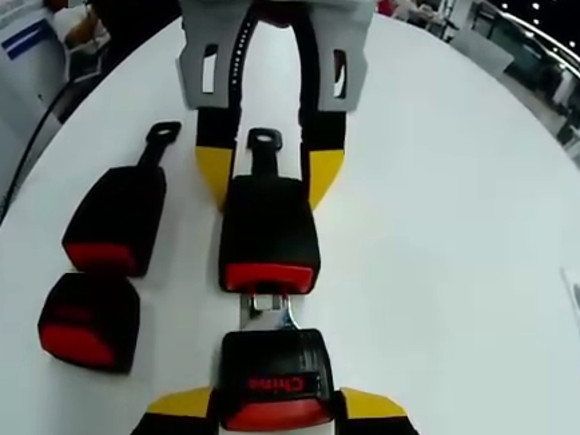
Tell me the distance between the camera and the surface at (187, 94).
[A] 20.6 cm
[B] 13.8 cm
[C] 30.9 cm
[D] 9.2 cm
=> B
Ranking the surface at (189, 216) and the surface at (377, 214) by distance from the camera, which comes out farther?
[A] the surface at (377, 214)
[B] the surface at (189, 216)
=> A
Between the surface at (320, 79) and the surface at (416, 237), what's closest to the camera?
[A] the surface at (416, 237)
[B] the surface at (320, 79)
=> B
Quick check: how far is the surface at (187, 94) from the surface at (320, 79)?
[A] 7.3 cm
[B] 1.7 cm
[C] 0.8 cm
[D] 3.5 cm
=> A
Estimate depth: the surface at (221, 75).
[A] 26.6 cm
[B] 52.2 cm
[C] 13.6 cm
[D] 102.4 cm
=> C
